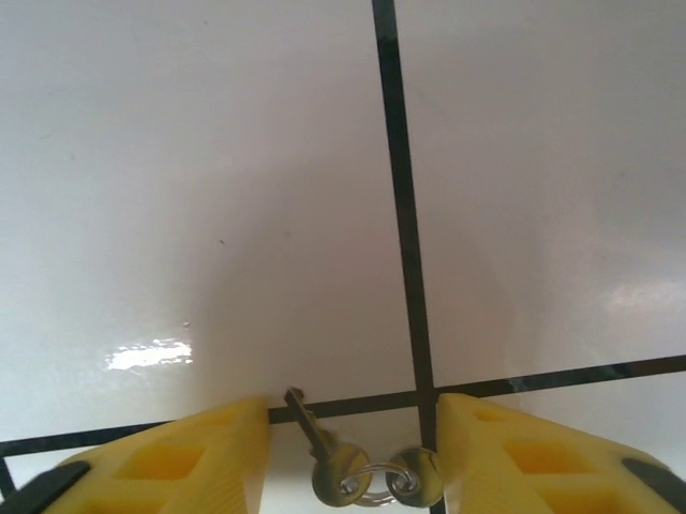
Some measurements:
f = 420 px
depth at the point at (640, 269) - 0.085 meters
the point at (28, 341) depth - 0.089 meters
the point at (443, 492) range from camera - 0.096 meters
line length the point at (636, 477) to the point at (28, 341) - 0.112 meters
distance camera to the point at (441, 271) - 0.085 meters
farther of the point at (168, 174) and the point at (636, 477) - the point at (168, 174)
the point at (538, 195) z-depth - 0.081 meters
